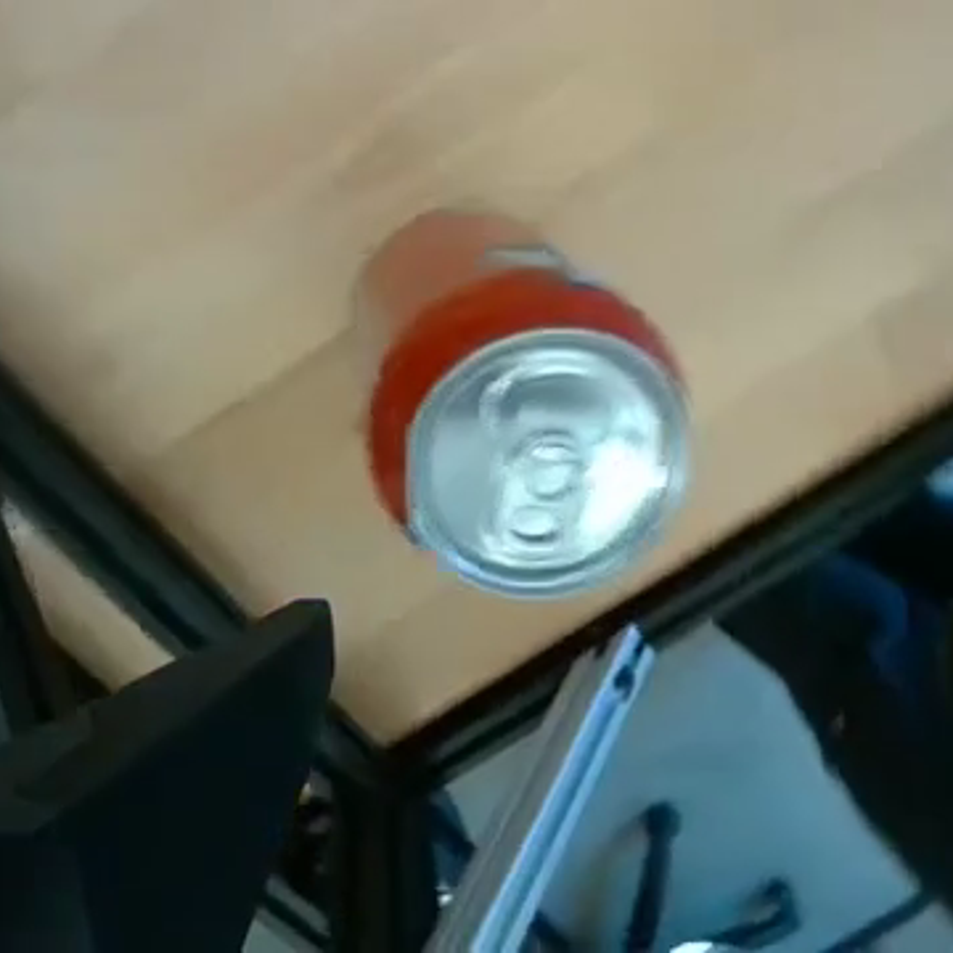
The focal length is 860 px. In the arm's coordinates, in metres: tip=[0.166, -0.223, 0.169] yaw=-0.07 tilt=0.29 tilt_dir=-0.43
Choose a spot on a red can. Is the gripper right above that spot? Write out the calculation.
Red can: pixel (522, 435)
Spot straight below the gripper: (524, 461)
Offset right in the picture: about 0.001 m
Offset up in the picture: about 0.005 m
Picture right, in the arm's axes = (cos(yaw), sin(yaw)) = (cos(-0.07), sin(-0.07)) = (0.998, -0.070)
Picture up, in the arm's axes = (-sin(yaw), cos(yaw)) = (0.070, 0.998)
Move = offset right * picture right + offset up * picture up = 0.001 * (0.998, -0.070) + 0.005 * (0.070, 0.998) = (0.001, 0.005) m
Target = tip + move = (0.166, -0.223) + (0.001, 0.005) = (0.167, -0.218) m
Distance to move = sqrt(0.001^2 + 0.005^2) = 0.005 m
Lined up (within 0.02 m)? 0.005 < 0.02, so yes
